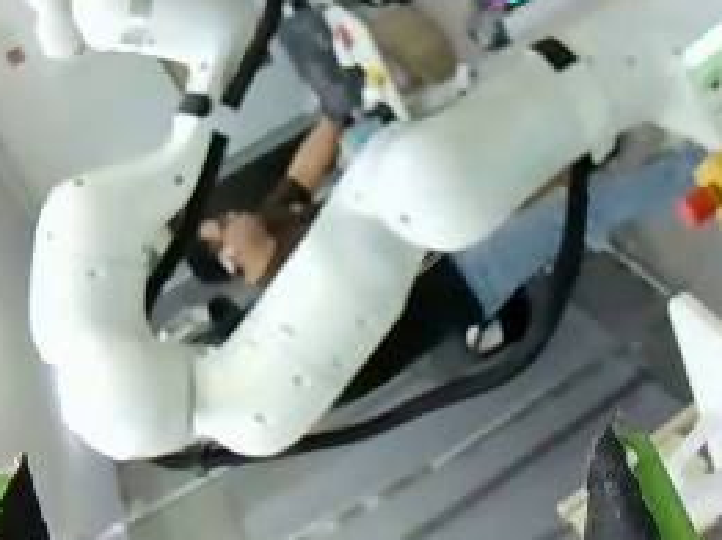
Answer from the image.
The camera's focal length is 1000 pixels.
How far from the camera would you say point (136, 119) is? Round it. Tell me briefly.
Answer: Point (136, 119) appears at a camera distance of 6.1 m.
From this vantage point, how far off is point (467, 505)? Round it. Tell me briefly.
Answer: The depth of point (467, 505) is 3.9 m.
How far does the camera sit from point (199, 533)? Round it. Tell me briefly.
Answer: Measured from the camera, point (199, 533) is 4.2 m away.
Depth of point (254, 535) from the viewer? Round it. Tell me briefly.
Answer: The range from the camera to point (254, 535) is 4.1 m.
